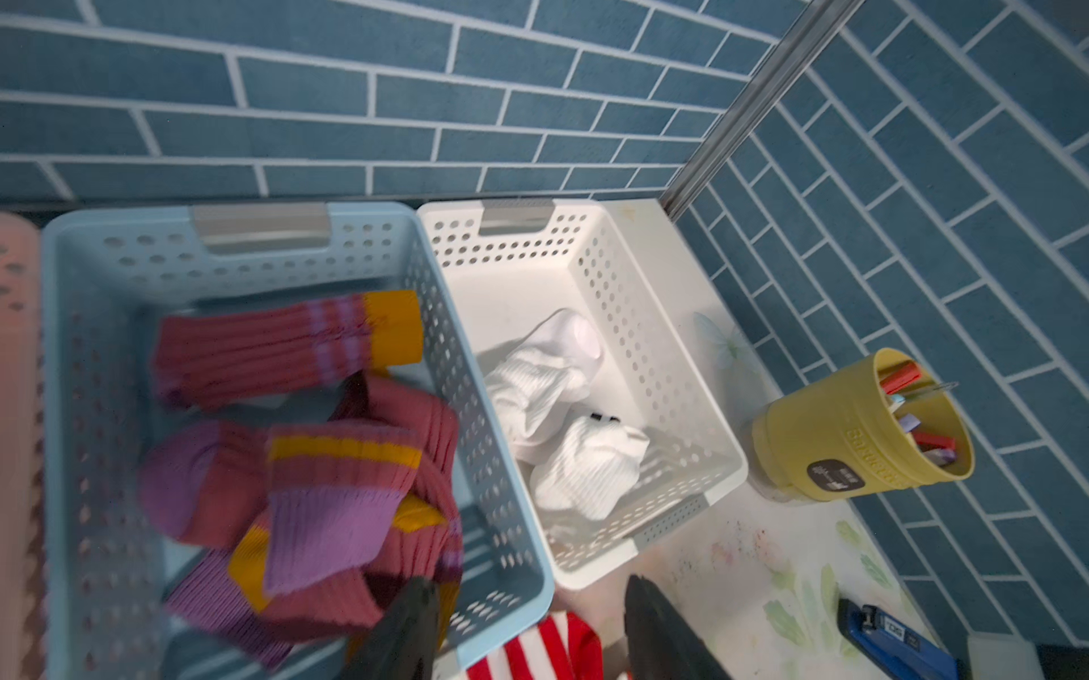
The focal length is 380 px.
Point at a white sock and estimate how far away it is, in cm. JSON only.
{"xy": [591, 471], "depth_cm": 28.6}
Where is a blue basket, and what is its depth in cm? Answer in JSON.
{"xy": [130, 265], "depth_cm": 24.0}
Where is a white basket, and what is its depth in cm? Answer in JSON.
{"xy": [539, 256], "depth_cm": 42.9}
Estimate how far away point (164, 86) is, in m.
0.251
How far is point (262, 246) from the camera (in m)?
0.269
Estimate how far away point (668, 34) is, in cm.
38.6
